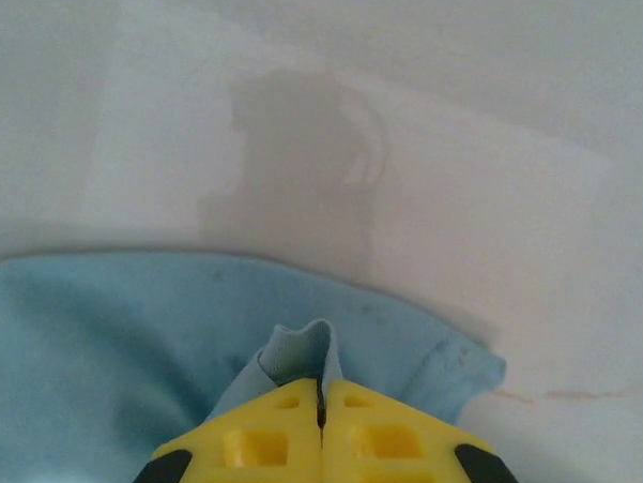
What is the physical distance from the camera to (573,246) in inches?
5.02

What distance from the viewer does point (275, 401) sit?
0.263 ft

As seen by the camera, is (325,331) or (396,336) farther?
(396,336)

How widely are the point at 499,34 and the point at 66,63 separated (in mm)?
109

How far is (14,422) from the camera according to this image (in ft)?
0.37

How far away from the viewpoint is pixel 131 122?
108mm

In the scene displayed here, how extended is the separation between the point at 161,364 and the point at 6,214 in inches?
2.29

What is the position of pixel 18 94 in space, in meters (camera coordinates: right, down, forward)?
(-0.076, -0.037, 0.104)

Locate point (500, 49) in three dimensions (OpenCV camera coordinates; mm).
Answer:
(47, -50, 110)

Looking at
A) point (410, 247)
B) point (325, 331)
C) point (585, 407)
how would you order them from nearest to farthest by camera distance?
point (325, 331), point (410, 247), point (585, 407)

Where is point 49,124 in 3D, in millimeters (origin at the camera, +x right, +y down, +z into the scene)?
(-70, -30, 106)

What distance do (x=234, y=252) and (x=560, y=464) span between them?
0.14 meters

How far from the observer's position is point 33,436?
11.6 centimetres

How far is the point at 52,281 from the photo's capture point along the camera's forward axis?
111 mm

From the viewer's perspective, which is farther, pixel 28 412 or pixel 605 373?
pixel 605 373

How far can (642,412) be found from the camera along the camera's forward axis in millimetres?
148

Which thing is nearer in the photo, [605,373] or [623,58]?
[623,58]

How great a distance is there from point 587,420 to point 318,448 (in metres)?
0.13

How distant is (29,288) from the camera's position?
110 mm

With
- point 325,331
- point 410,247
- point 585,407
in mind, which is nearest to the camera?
point 325,331

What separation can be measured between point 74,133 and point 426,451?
0.358ft

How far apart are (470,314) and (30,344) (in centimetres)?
12.7

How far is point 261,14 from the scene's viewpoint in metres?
0.10
